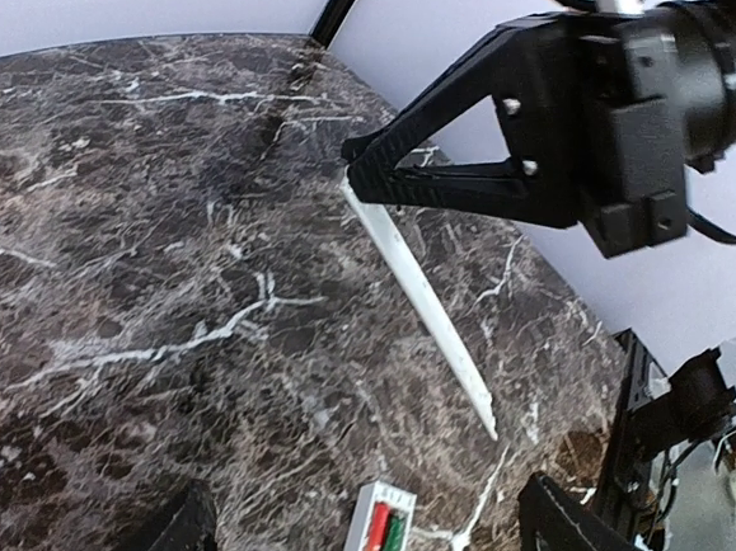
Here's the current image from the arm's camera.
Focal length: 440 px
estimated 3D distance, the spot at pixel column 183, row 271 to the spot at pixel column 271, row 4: 50.5 centimetres
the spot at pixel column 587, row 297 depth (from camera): 63.5 centimetres
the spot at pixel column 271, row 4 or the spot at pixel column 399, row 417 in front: The spot at pixel column 399, row 417
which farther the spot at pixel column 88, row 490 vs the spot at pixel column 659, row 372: The spot at pixel column 659, row 372
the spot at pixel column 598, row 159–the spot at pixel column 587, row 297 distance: 59.9 centimetres
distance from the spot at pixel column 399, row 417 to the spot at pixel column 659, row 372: 51.6 centimetres
